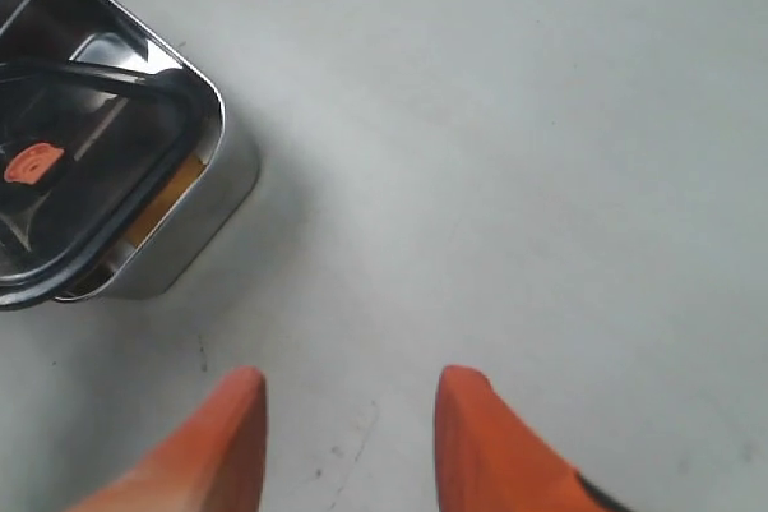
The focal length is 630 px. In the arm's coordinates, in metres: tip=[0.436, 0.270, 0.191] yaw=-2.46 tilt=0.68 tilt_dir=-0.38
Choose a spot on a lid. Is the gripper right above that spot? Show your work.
Lid: pixel (42, 183)
Spot straight below the gripper: (505, 402)
Error right in the picture ≈ -0.237 m
Error up in the picture ≈ 0.114 m
Picture right, in the arm's axes = (cos(yaw), sin(yaw)) = (cos(-2.46), sin(-2.46)) = (-0.777, -0.630)
Picture up, in the arm's axes = (-sin(yaw), cos(yaw)) = (0.630, -0.777)
Move = error right * picture right + error up * picture up = -0.237 * (-0.777, -0.630) + 0.114 * (0.630, -0.777) = (0.256, 0.061) m
Target = tip + move = (0.436, 0.270) + (0.256, 0.061) = (0.692, 0.331) m
Length of the move = sqrt(0.256^2 + 0.061^2) = 0.263 m
Lined up (within 0.02 m)? 0.263 >= 0.02, so no
